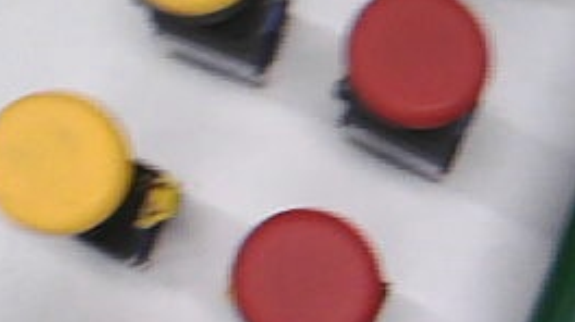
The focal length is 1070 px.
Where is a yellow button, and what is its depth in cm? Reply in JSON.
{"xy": [55, 155], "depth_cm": 26.9}
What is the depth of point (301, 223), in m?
0.265
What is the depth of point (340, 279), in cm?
26.3
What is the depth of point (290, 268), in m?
0.263
